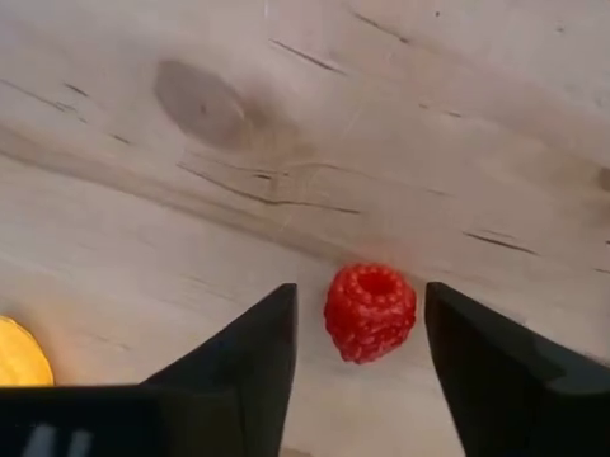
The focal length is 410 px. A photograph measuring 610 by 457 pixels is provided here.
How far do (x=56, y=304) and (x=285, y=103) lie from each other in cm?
9.5

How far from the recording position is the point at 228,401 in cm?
5.6

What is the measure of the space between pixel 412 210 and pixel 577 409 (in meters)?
0.064

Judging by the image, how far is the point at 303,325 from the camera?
0.400 ft

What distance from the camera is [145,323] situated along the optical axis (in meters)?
0.129

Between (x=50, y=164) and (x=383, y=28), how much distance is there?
0.095 meters

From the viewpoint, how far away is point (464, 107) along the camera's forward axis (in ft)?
0.315

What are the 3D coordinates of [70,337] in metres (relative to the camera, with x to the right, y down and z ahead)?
(-0.074, 0.035, 0.135)

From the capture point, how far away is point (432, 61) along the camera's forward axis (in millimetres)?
94

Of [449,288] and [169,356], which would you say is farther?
[169,356]

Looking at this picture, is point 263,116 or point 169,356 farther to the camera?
point 169,356

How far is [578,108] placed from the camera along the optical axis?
9.2 centimetres

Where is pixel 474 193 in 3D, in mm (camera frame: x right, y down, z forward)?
(43, -9, 102)

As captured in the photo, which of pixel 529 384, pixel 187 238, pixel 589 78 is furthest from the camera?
pixel 187 238

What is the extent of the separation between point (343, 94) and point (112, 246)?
3.08 inches

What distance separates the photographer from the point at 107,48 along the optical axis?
10.4 cm

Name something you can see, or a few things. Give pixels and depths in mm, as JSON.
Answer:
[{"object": "red raspberry", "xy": [370, 311], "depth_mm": 101}]

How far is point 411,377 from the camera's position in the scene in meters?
0.123
